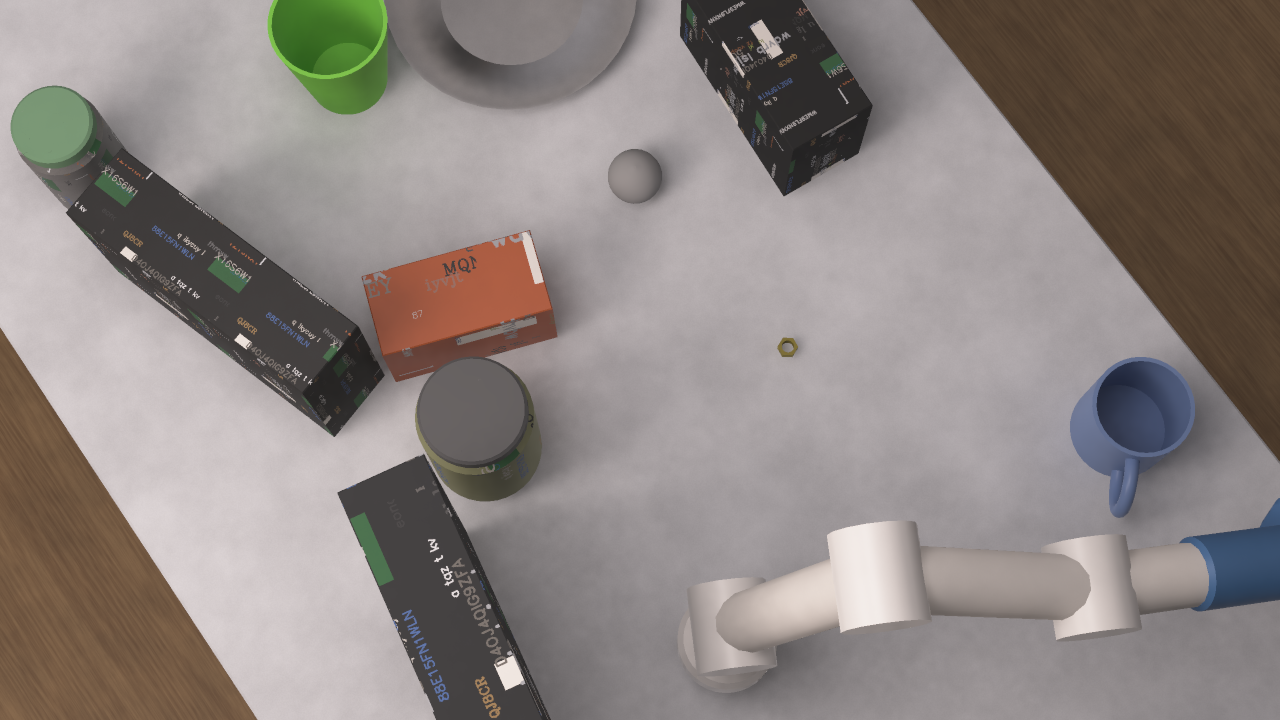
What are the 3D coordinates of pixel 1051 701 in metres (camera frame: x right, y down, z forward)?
(0.287, 0.238, 1.437)

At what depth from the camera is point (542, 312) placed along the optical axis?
1424 millimetres

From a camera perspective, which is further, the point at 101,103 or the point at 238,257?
the point at 101,103

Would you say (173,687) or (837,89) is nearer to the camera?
(837,89)

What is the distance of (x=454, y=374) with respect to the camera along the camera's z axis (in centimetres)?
136.1

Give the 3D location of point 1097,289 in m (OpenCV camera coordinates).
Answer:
(0.334, -0.052, 1.507)

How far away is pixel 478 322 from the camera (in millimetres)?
1420

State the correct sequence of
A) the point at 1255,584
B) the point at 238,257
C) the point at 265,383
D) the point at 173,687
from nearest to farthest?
the point at 1255,584 < the point at 238,257 < the point at 265,383 < the point at 173,687

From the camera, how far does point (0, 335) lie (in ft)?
7.767

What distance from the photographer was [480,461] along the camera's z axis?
4.420 feet

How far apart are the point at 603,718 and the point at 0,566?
1.109m

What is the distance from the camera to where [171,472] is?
4.847 ft

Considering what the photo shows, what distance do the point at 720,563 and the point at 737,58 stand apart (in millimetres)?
355

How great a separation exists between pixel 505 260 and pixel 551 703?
310 mm

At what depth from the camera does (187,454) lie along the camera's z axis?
1.481 m

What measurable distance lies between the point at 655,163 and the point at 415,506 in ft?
1.358

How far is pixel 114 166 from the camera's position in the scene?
1382 mm
